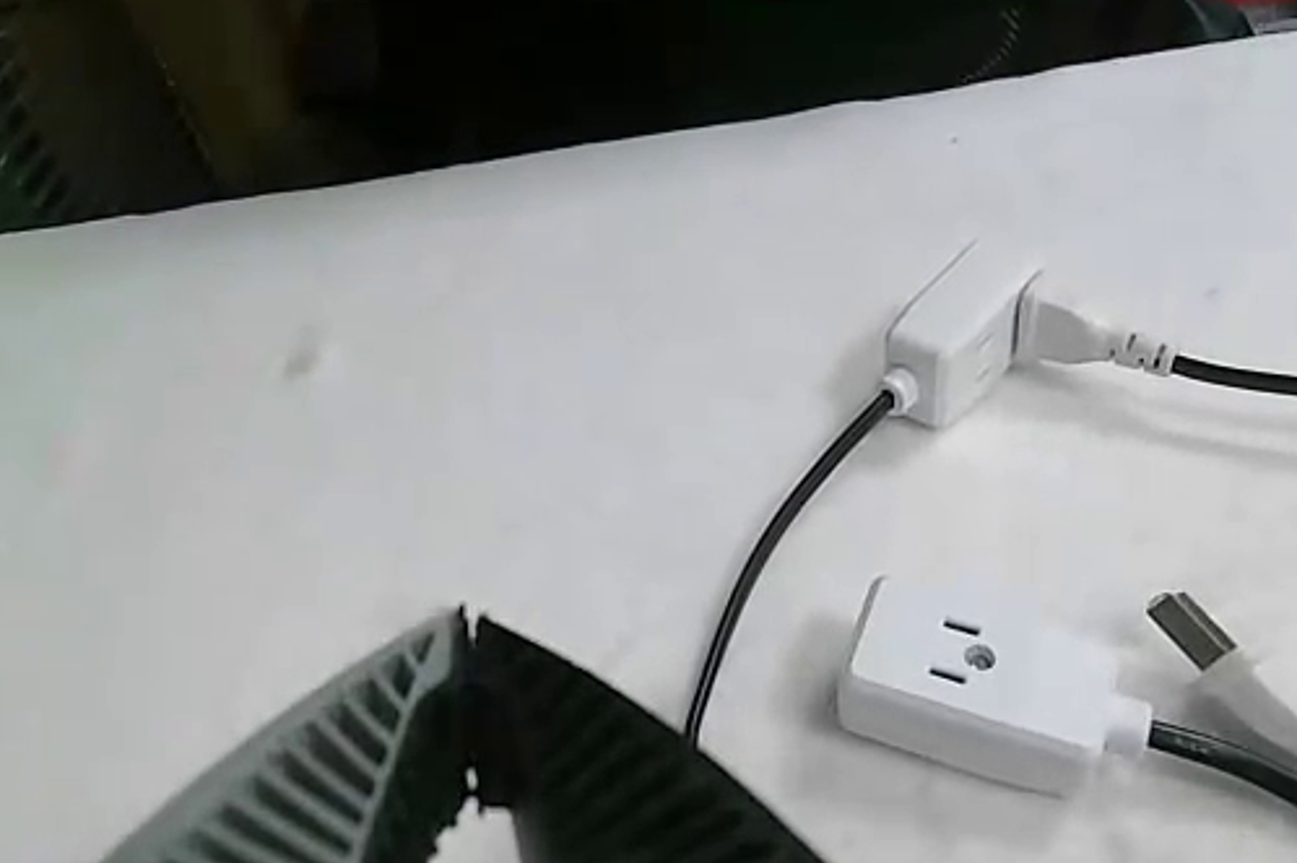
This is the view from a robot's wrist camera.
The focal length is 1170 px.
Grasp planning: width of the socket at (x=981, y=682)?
Around 34 millimeters.

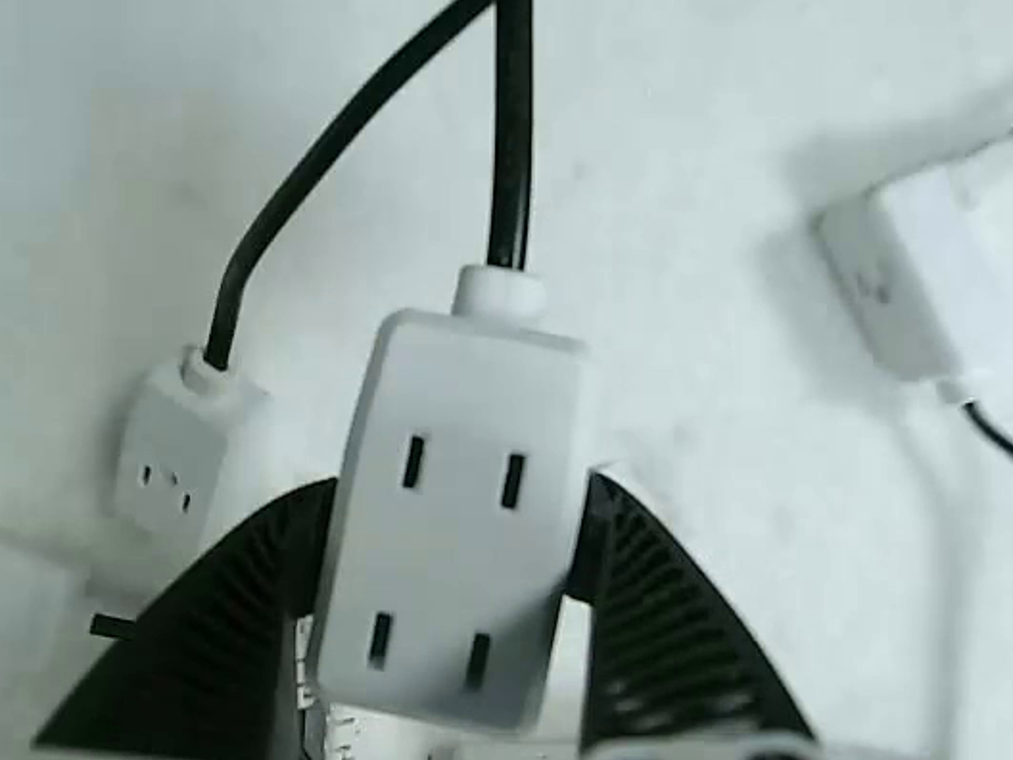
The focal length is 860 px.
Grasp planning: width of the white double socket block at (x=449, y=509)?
Around 33 millimeters.

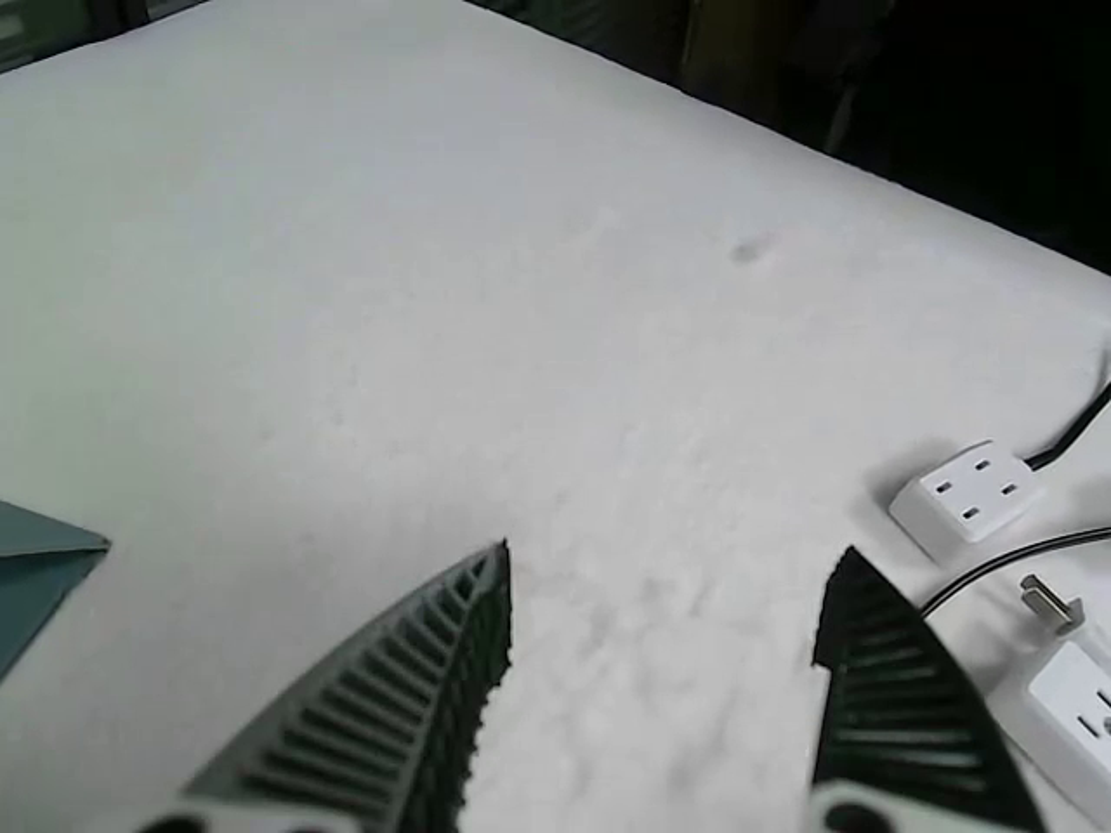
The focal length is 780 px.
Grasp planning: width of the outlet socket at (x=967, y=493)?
Around 28 millimeters.

